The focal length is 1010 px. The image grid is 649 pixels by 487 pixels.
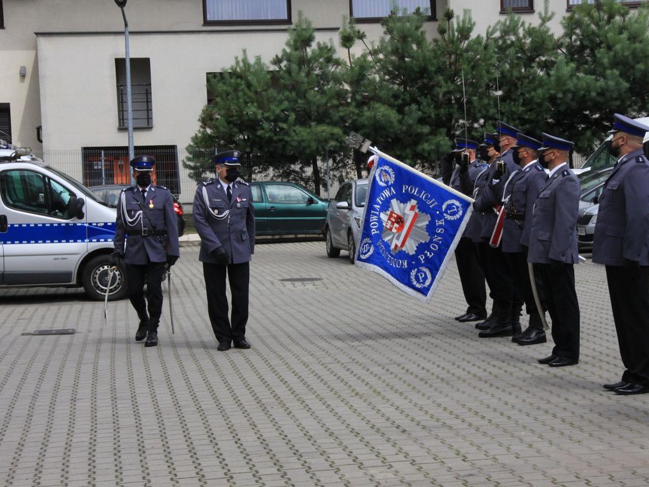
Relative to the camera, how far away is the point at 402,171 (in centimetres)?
1071

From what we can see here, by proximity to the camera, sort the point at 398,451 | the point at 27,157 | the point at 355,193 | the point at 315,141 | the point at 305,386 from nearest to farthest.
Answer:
the point at 398,451 → the point at 305,386 → the point at 27,157 → the point at 355,193 → the point at 315,141

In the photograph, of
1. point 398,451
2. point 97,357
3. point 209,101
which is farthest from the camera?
point 209,101

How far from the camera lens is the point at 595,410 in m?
6.88

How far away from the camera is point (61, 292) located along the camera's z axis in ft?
53.3

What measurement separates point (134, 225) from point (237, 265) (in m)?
1.32

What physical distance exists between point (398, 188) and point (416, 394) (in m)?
3.57

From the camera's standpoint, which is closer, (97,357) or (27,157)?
(97,357)

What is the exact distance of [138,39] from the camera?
34698 millimetres

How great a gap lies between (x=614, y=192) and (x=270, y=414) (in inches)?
116

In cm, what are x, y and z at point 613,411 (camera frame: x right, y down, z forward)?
(197, 114, 685)

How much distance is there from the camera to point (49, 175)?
47.2 feet

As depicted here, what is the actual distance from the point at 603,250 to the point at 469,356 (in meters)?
2.22

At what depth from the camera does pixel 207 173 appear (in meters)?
30.2

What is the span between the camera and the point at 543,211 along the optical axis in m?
8.68

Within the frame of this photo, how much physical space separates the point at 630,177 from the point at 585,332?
11.8ft

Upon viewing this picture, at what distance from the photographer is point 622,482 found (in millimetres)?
5210

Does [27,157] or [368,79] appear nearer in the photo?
[27,157]

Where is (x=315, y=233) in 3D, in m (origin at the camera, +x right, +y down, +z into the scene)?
(-0.23, -0.26, 26.38)

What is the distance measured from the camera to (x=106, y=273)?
14.7 m

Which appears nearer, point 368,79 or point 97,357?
point 97,357

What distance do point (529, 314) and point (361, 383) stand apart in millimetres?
2583

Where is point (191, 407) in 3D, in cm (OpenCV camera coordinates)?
(-98, 120, 739)
